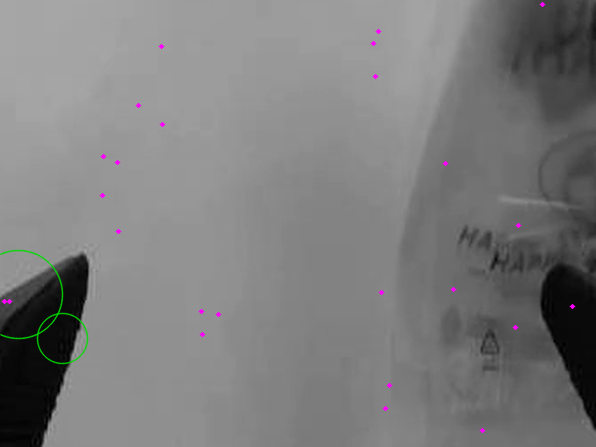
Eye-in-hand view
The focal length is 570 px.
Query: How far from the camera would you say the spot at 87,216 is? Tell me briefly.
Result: The z-distance from the camera to the spot at 87,216 is 51.9 centimetres.
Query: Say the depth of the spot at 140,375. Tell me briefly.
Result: The z-distance from the camera to the spot at 140,375 is 55.7 centimetres.
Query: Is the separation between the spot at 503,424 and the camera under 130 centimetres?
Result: yes
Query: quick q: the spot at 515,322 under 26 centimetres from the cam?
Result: no
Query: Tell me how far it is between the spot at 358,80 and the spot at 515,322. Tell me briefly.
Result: Measured point to point, the spot at 358,80 and the spot at 515,322 are 22.2 centimetres apart.
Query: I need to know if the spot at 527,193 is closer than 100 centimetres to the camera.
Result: yes
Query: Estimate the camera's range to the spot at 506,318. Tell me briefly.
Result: Along the camera's viewing axis, the spot at 506,318 is 53.5 centimetres out.
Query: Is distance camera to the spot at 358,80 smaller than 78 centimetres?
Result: yes
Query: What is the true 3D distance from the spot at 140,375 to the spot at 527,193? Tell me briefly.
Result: The 3D distance between the spot at 140,375 and the spot at 527,193 comes to 37.9 centimetres.
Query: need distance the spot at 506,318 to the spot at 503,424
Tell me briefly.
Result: The spot at 506,318 and the spot at 503,424 sit about 8.6 centimetres from each other.
